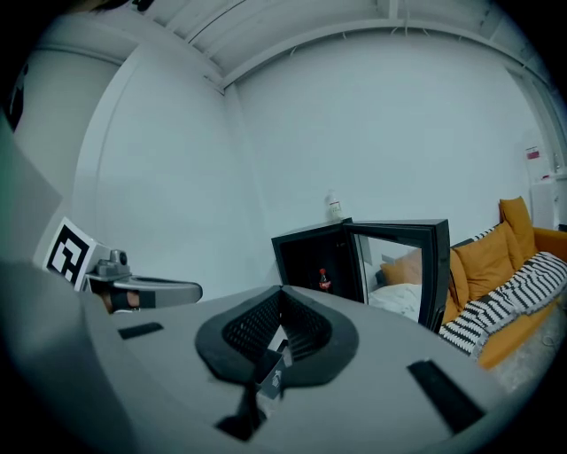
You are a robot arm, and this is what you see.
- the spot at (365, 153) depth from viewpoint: 74.1cm.
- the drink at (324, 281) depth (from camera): 62.6cm.
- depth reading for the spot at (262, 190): 101.8cm.
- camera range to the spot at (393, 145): 65.8cm.
